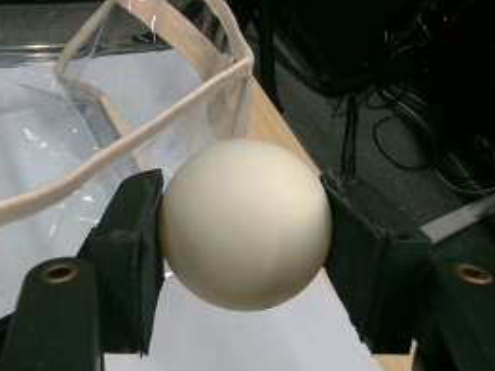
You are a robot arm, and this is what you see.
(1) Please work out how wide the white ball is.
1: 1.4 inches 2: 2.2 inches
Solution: 1
